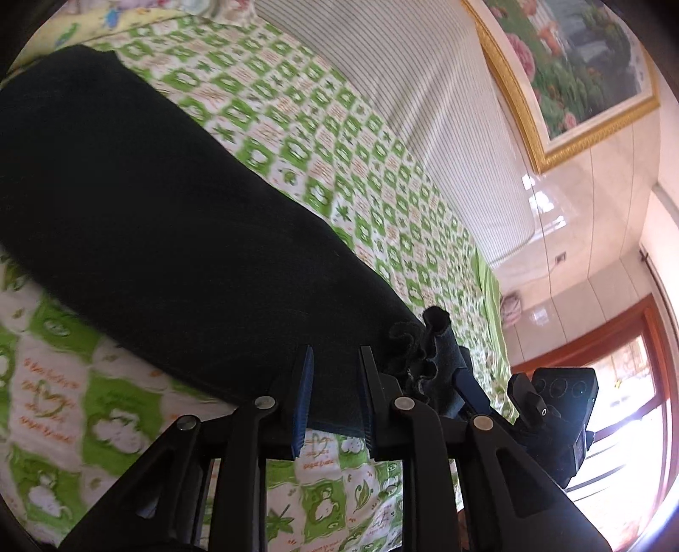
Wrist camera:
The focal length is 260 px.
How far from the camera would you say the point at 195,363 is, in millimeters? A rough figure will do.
110 mm
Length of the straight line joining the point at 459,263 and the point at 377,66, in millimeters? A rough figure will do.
515 mm
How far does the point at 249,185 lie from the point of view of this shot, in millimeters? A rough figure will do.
165 mm
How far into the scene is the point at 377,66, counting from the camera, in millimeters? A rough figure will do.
384 mm
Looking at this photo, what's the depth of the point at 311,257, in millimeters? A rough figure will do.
189 mm
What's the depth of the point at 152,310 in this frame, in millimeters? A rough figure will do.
98 mm
